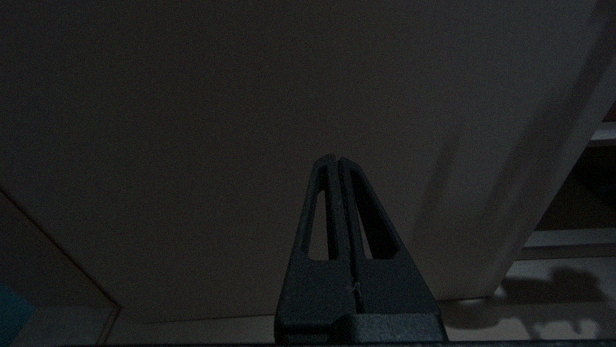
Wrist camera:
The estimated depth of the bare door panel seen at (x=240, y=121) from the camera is 17.5 inches.
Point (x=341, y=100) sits 16.9 inches from the camera.
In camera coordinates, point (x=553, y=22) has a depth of 14.7 inches.
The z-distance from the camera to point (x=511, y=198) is 22.3 inches.
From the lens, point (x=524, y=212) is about 23.4 inches away.
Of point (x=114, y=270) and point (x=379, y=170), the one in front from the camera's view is point (x=379, y=170).
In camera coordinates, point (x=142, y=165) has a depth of 19.2 inches.
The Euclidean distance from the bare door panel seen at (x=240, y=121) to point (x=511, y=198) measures 19.5 inches.
